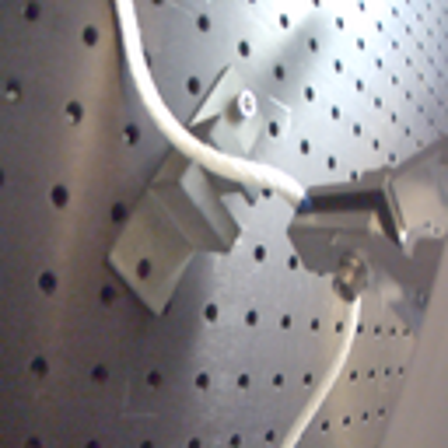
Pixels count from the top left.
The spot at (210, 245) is two centimetres above the table.
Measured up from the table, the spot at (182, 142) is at two centimetres.
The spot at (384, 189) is eight centimetres above the table.
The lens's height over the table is fourteen centimetres.
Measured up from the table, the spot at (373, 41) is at zero centimetres.
